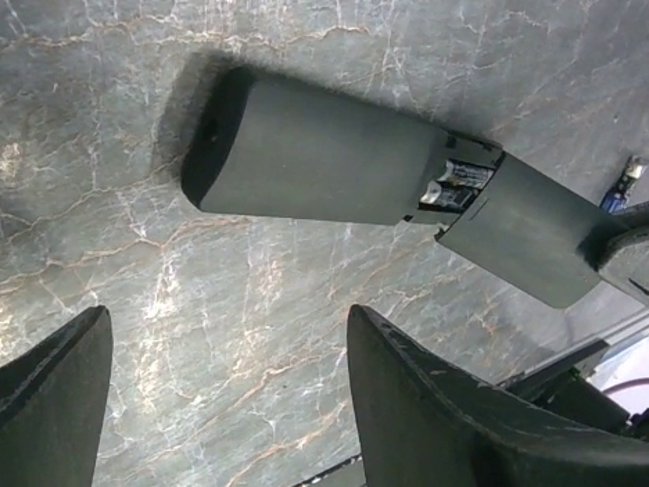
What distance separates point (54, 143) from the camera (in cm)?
12.7

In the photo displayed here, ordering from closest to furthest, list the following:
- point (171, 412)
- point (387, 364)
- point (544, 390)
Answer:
point (387, 364) < point (171, 412) < point (544, 390)

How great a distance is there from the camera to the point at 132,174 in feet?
0.48

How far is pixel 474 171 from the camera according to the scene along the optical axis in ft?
0.79

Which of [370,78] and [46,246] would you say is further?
[370,78]

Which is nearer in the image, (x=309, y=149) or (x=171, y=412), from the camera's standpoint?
(x=309, y=149)

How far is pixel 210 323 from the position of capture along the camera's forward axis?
0.20m

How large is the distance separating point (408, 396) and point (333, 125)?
0.294ft

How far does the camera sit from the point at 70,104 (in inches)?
4.89

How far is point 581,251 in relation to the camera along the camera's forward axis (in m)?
0.22

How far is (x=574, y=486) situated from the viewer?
0.175ft

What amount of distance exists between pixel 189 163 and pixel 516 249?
118mm

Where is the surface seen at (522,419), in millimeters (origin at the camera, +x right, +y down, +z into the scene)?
(26, 23, 84)

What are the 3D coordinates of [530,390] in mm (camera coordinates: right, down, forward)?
(175, 127, 549)

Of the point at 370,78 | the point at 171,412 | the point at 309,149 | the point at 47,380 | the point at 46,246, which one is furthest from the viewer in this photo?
the point at 171,412

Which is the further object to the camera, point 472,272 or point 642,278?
point 472,272

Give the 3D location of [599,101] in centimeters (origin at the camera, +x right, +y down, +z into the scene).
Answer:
(13.0, -6.8, 30.8)

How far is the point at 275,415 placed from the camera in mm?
276

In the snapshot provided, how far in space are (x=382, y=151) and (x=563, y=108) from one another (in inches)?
5.36

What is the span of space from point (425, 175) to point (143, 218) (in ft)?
0.34

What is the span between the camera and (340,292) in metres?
0.25

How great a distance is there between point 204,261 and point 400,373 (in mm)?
95

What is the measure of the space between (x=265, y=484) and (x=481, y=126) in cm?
20.7
